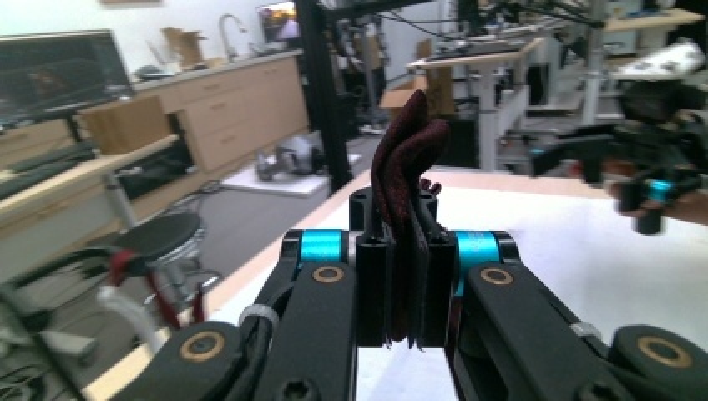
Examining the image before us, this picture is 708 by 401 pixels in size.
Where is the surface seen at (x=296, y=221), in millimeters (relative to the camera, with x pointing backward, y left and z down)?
(-2100, 334, 122)

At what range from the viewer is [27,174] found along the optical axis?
1.287 meters

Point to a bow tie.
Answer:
[406,157]

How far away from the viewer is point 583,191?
0.570 metres

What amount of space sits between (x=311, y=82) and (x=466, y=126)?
42.70 inches

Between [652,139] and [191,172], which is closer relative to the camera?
[652,139]

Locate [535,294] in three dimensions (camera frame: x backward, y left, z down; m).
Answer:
(-0.065, -0.033, 0.017)

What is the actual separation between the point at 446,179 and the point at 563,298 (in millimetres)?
375

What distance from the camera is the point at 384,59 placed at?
383.3cm

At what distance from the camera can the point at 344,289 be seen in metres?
0.067

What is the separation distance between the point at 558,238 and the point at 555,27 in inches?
70.42

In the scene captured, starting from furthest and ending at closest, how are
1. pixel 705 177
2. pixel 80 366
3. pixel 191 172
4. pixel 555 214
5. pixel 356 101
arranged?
1. pixel 356 101
2. pixel 191 172
3. pixel 80 366
4. pixel 555 214
5. pixel 705 177

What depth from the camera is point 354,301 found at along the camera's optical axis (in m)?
0.064

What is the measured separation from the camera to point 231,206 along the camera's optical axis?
2.466m

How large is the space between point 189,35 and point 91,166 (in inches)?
84.42

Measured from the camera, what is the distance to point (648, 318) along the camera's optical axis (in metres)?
0.334

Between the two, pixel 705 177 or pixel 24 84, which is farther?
pixel 24 84

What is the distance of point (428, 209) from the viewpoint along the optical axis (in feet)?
0.315
